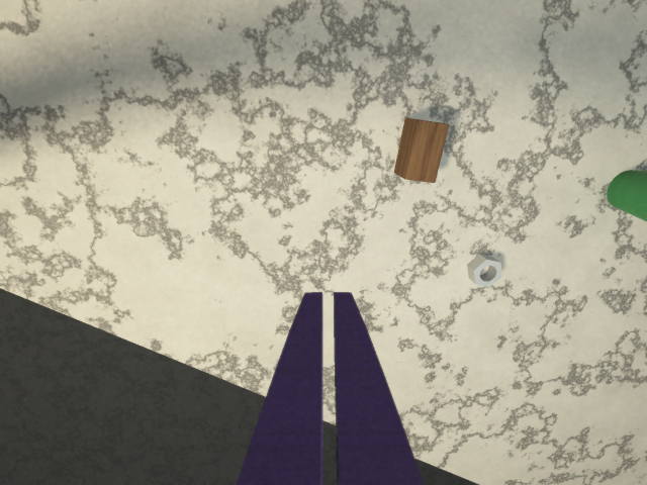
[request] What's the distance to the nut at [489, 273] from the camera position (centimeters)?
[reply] 53.6 cm
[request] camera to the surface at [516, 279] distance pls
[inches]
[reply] 21.8 in
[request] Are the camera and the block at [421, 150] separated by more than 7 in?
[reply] Yes
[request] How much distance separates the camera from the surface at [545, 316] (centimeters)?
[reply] 58.6 cm
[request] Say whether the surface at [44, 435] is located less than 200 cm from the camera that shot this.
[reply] Yes
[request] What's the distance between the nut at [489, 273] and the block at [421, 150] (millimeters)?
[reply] 224 mm
